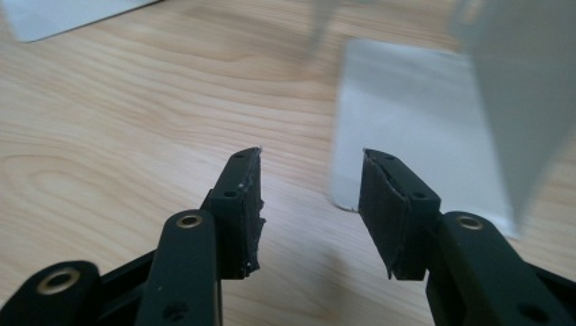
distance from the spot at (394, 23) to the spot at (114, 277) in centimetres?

24 cm

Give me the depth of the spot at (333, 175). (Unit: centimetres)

15 cm

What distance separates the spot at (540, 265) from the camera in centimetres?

12 cm

